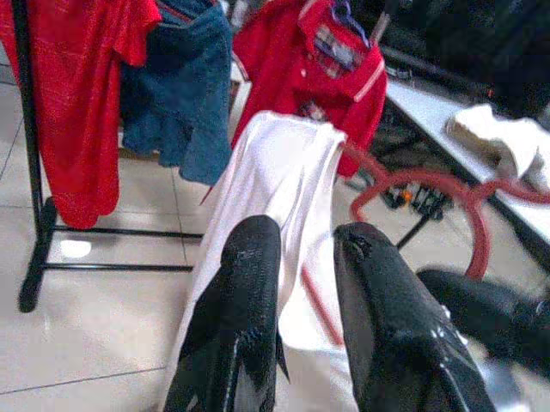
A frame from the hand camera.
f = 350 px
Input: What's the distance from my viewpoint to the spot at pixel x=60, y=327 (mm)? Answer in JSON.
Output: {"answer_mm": 824}
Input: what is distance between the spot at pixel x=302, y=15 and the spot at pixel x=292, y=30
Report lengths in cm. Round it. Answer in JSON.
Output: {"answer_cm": 4}
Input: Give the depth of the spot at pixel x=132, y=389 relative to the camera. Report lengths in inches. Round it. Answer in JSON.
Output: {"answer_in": 31}
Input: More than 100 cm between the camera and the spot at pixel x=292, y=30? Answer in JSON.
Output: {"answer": false}
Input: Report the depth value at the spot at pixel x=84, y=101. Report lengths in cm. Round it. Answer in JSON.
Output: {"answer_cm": 62}
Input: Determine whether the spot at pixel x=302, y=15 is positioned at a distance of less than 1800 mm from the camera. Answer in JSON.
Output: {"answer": true}
